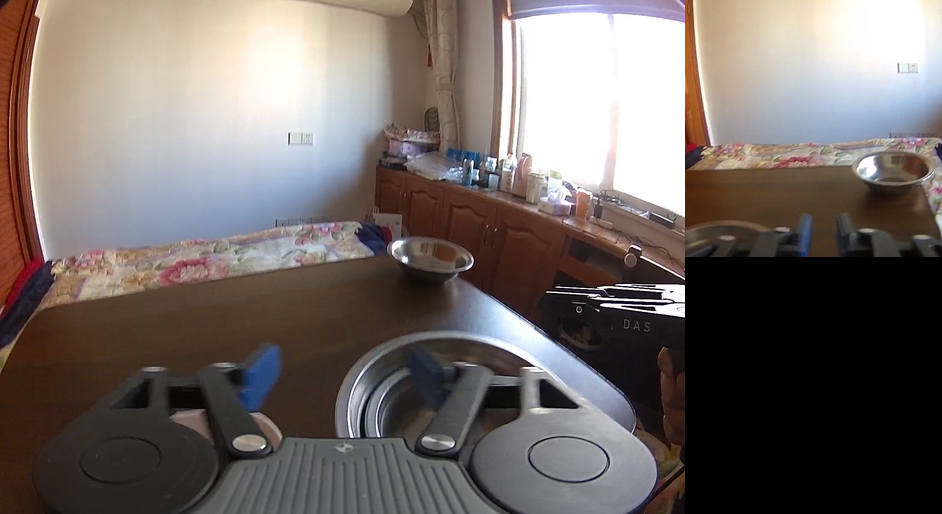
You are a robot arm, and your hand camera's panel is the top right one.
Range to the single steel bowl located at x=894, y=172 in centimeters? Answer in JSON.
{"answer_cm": 39.9}
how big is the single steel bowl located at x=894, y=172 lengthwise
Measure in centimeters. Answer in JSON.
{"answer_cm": 12.0}
